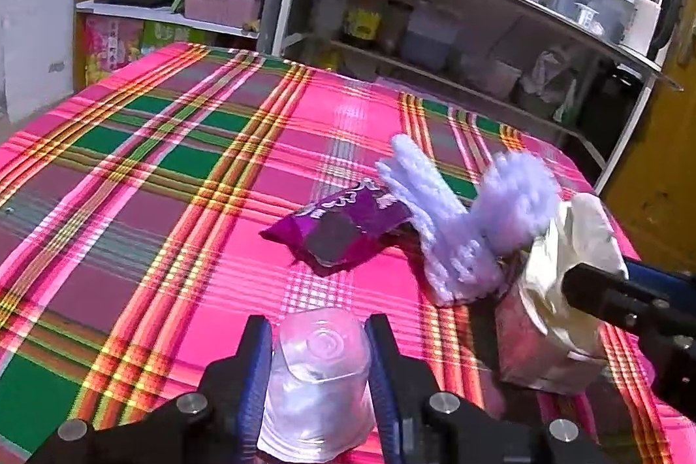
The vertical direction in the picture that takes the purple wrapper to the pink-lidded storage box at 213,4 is up.
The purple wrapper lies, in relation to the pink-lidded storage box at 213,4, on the right side of it in the image.
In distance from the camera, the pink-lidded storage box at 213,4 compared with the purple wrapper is farther.
